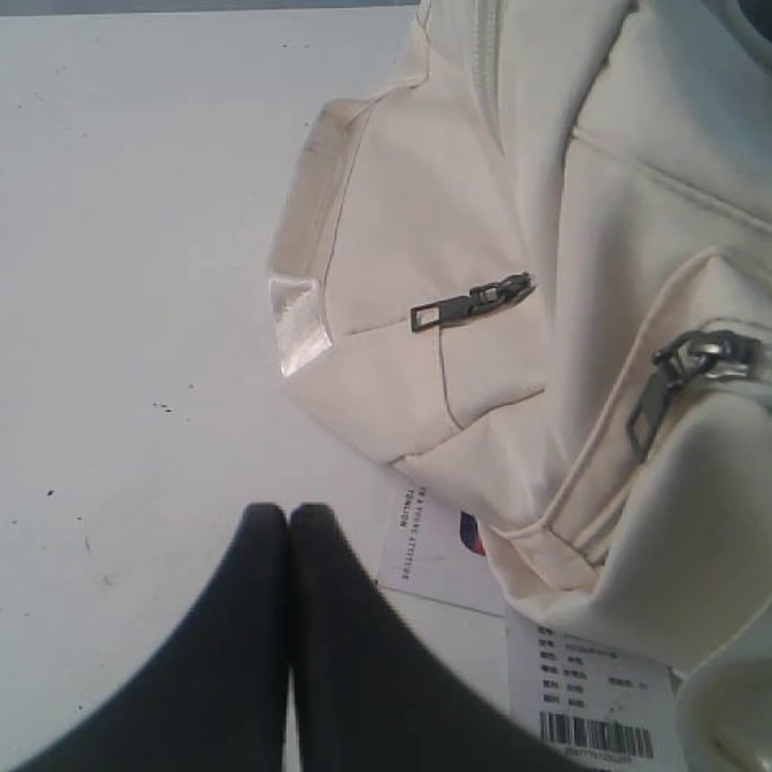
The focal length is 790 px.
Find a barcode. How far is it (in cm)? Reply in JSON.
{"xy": [565, 730], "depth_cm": 20.4}
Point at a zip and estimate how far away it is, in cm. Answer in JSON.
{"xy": [719, 354], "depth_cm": 13.9}
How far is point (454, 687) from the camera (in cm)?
7.2
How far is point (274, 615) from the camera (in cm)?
8.6
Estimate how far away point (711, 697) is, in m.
0.164
